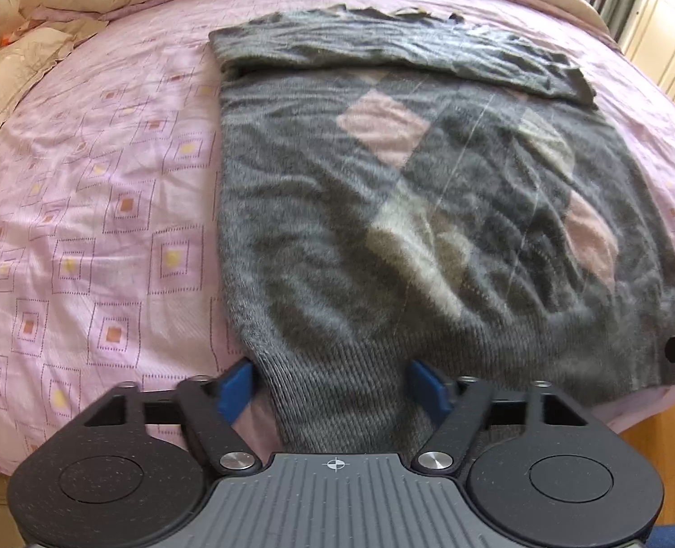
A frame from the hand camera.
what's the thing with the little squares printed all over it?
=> it's a pink bed sheet or cover.
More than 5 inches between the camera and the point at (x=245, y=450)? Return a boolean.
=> false
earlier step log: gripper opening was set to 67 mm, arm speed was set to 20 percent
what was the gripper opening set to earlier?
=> it was set to 67 mm.
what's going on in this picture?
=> a two-fingered gripper with blue tips is at the bottom edge of a grey knit garment that's laid out on a bed with a pink patterned sheet.
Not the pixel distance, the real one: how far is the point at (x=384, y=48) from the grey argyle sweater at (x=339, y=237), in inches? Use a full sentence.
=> A string stretched from the point at (x=384, y=48) to the grey argyle sweater at (x=339, y=237) would measure 8.3 inches.
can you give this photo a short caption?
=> robot gripper reaching for the hem of a partly folded knit on a bed.
